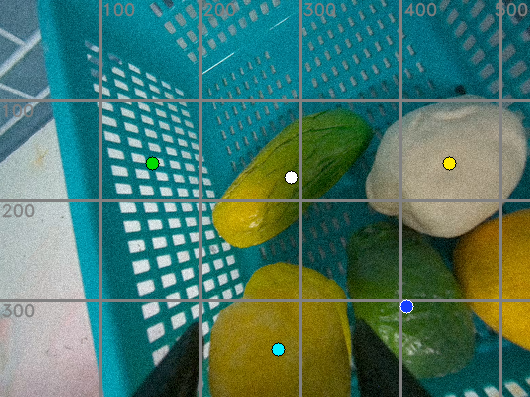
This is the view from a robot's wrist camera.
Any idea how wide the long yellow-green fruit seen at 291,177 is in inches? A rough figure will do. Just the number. 2
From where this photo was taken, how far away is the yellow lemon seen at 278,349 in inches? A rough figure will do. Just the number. 3
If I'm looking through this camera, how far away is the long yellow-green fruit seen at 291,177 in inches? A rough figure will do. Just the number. 6
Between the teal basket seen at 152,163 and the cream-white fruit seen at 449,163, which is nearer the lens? cream-white fruit
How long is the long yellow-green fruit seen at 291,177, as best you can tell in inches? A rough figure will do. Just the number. 4
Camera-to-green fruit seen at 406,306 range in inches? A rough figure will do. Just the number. 4
